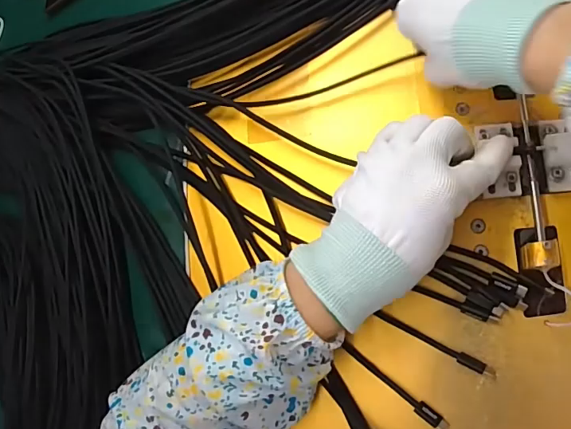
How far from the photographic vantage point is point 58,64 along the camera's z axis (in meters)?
0.43

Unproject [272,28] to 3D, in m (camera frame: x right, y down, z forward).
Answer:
(-0.018, -0.146, 0.372)

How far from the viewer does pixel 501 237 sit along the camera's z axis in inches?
11.77

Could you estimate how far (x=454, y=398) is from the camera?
291 millimetres

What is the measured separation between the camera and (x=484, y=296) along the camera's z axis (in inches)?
11.46

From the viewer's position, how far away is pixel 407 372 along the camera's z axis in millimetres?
303

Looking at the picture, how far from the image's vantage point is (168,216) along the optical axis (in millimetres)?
380

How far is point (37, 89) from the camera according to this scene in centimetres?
44.1

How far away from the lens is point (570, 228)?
283 mm

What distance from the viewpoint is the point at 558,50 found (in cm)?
19.3
